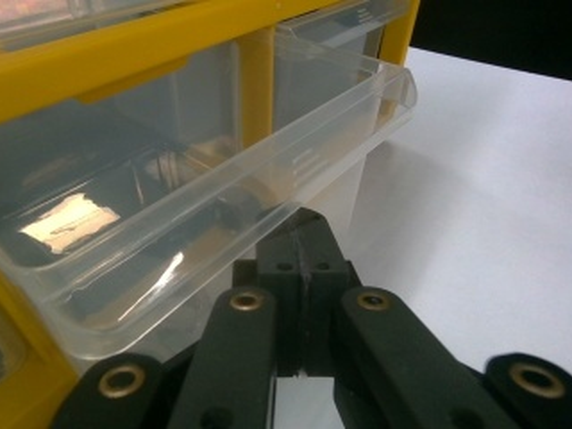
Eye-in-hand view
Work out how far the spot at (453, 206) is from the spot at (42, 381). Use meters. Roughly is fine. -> About 0.22 m apart.
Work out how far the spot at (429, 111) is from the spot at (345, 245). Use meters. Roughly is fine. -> About 0.18 m apart.
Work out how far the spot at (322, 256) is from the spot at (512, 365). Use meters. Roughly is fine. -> About 0.04 m apart.
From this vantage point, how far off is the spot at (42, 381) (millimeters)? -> It's roughly 121 mm from the lens.
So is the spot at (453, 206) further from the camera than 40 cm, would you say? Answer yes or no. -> no
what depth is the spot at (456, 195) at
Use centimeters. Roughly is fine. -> Close to 25 cm.
